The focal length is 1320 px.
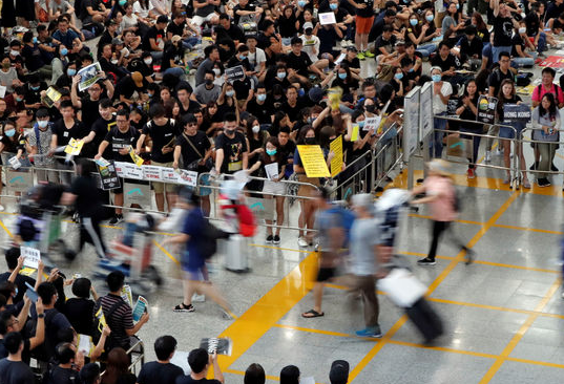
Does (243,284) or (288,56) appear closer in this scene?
(243,284)

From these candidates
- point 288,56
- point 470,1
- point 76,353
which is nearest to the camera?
point 76,353

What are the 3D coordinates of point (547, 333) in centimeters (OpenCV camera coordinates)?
(348, 185, 1735)

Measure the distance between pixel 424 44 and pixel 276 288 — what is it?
36.4 ft

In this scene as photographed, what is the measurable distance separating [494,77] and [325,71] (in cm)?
508

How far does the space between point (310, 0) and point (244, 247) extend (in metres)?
12.3

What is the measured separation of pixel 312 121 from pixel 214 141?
157cm

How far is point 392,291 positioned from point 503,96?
25.6 ft

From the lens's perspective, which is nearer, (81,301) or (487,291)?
(81,301)

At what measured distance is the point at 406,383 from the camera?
16.1m

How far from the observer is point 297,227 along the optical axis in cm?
2075

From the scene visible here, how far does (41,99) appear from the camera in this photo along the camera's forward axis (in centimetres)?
2337

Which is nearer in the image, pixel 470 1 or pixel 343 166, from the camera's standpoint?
pixel 343 166

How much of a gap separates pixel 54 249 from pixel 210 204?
120 inches

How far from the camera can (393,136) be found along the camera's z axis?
70.2 feet

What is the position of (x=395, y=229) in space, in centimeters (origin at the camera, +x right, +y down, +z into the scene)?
(142, 47, 1653)

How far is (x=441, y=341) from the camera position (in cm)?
1715

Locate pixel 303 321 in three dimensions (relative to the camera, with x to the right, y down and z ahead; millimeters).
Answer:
(284, 1754, 17897)

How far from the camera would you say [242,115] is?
21.0 meters

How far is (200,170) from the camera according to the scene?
66.0 ft

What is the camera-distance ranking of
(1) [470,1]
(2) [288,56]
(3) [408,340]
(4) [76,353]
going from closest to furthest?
(4) [76,353] → (3) [408,340] → (2) [288,56] → (1) [470,1]

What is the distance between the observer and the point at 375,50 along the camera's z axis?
2869cm

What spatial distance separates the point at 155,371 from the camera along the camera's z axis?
13.6m
